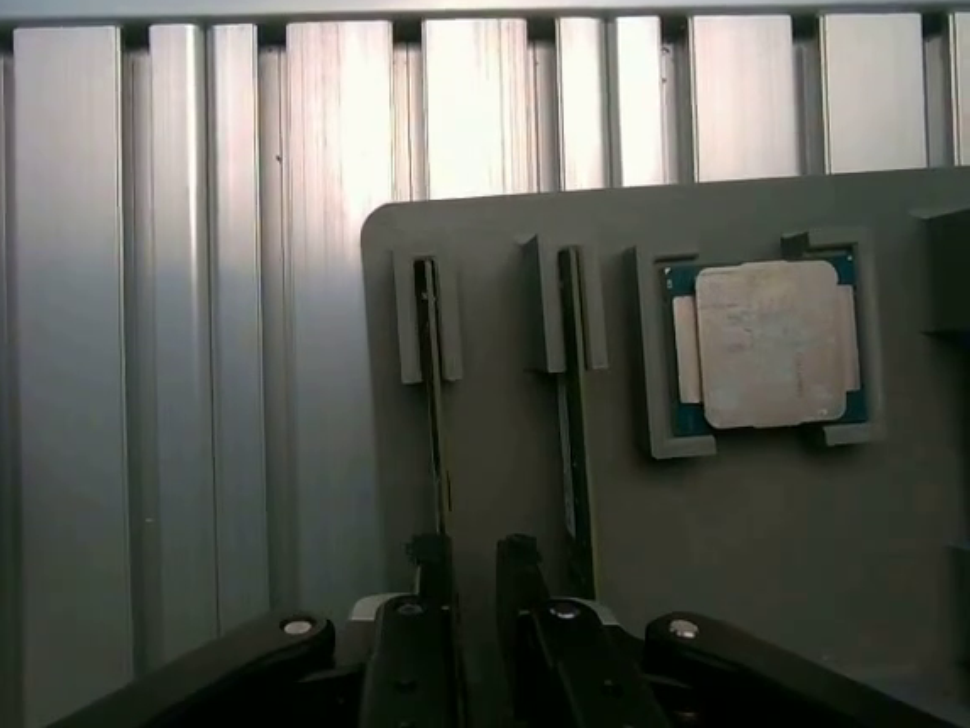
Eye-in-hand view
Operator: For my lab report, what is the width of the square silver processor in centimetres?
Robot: Roughly 4.0 cm
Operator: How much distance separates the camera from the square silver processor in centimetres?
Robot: Roughly 17.5 cm
